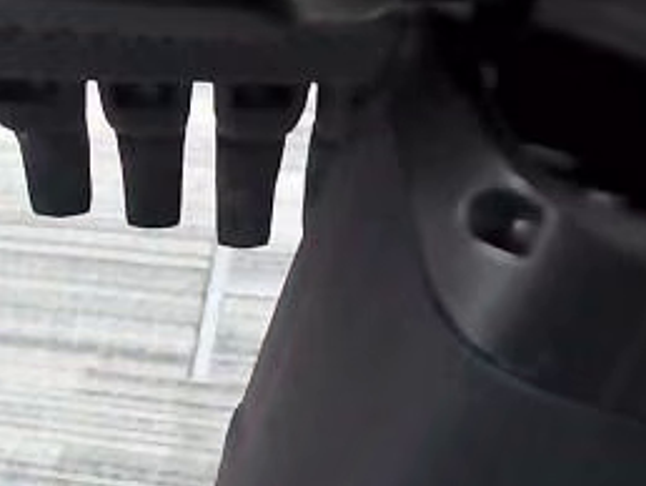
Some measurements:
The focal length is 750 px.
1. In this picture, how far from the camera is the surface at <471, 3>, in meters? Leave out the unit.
0.062
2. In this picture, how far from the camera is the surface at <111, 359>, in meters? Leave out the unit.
0.590
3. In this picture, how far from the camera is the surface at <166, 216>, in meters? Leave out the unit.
0.158
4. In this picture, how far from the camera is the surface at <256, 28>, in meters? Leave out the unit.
0.062
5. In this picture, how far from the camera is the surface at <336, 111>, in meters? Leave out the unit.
0.078
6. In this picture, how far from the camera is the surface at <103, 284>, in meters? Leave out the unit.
0.618
